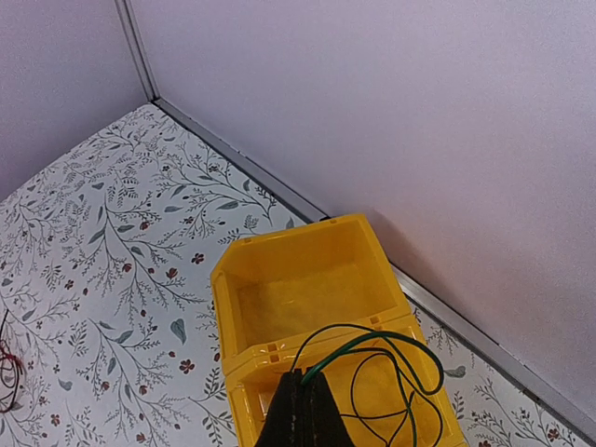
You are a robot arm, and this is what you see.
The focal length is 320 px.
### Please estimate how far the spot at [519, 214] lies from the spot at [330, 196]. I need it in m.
0.248 meters

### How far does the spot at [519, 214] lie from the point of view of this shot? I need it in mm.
214 millimeters

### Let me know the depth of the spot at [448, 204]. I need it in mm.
270 millimeters

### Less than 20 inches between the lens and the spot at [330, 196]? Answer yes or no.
yes

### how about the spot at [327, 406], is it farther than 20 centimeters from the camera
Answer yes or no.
no

